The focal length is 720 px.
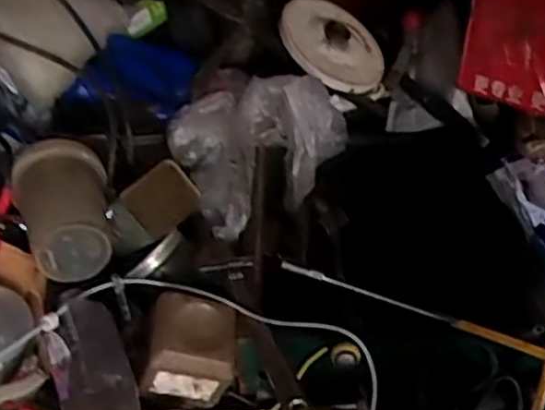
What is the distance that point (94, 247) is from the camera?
0.694 metres

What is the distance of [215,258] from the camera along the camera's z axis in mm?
764

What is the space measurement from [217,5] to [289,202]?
274 mm

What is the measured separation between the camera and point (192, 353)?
0.668 m

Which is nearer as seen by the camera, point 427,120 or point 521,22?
point 521,22

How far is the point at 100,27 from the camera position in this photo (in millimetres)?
950

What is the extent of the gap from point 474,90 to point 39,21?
0.535 meters

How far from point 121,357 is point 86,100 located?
1.267 feet

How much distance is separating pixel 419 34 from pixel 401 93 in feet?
0.298

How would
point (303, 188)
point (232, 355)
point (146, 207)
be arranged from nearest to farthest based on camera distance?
point (232, 355)
point (146, 207)
point (303, 188)

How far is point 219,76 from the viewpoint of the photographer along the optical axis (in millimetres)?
926

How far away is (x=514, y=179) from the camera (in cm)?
76.5

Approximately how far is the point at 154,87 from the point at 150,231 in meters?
0.223

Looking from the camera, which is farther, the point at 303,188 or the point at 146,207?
the point at 303,188

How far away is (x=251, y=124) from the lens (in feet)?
2.851

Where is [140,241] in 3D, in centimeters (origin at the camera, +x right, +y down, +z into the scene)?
(-14.6, 4.0, 81.2)

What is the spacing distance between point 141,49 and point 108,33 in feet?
0.149

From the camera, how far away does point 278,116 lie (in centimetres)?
88.5

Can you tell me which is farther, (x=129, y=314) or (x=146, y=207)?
(x=146, y=207)

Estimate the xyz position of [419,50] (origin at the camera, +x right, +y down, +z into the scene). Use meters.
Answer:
(0.204, -0.215, 1.000)

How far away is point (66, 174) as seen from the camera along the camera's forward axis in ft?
2.405

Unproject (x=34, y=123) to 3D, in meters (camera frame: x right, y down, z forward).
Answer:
(-0.288, -0.099, 0.899)

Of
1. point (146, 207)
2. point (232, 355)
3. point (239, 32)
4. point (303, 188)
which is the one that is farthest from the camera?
point (239, 32)
